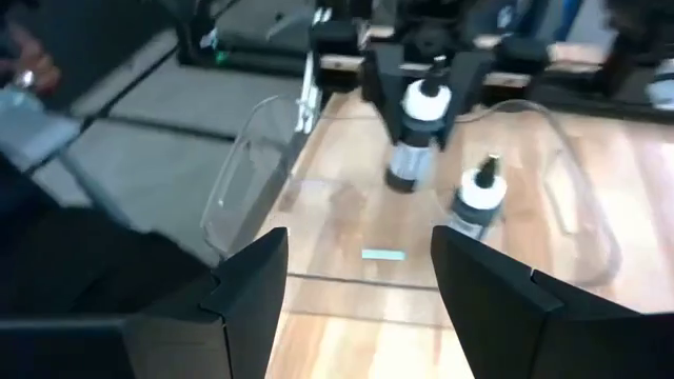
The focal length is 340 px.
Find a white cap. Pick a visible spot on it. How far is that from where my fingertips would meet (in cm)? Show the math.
Where the fingertips would meet: at (368, 245), depth ≈ 10.9 cm
White cap: at (424, 108), depth ≈ 22.9 cm
Ahead = object depth - fingertip depth = 22.9 - 10.9 = 12.0 cm
Right of the fingertips ≈ 5.0 cm
Down from the fingertips ≈ -7.1 cm
Total distance = √(ahead² + right² + down²) = √(12.0² + 5.0² + (-7.1)²) = 14.8 cm
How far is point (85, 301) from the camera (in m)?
0.494
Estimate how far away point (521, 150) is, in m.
0.390
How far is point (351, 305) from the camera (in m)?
0.286
